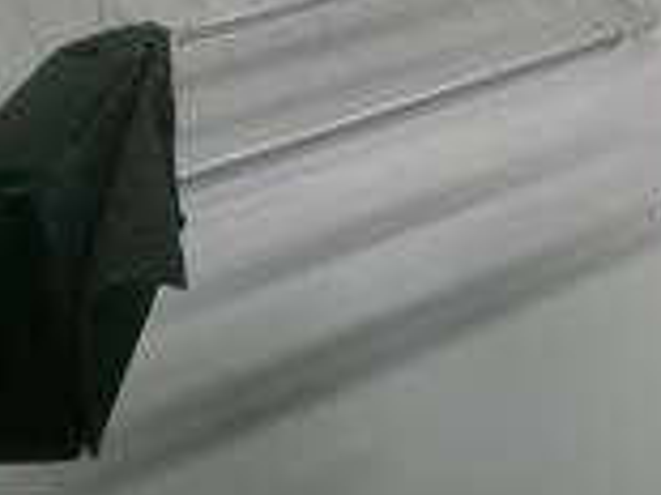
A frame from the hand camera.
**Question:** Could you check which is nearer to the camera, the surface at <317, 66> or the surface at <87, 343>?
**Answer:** The surface at <87, 343>

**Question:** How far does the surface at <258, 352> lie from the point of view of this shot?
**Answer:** 14.7 cm

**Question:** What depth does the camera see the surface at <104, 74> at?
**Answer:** 9.3 cm

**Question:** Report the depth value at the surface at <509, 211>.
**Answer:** 16.6 cm

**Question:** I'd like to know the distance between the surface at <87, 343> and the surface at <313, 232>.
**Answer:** 7.8 cm

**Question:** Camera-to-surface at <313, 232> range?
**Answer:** 16.0 cm

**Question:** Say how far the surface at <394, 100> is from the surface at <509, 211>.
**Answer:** 3.1 cm

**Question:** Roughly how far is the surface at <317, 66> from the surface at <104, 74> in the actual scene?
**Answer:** 8.9 cm

